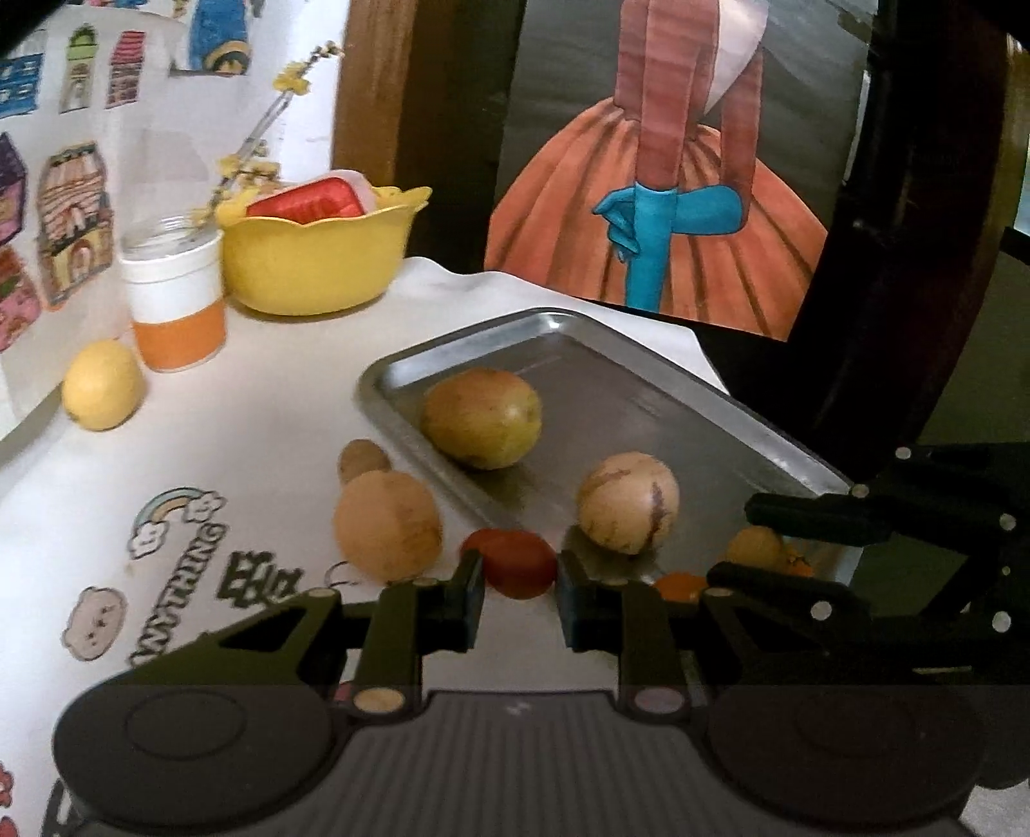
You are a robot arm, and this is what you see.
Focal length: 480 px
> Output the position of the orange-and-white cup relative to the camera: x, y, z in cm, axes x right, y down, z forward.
(-23.6, -9.8, 25.4)
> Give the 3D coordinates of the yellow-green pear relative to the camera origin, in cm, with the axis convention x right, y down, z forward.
(-1.8, -1.4, 22.3)
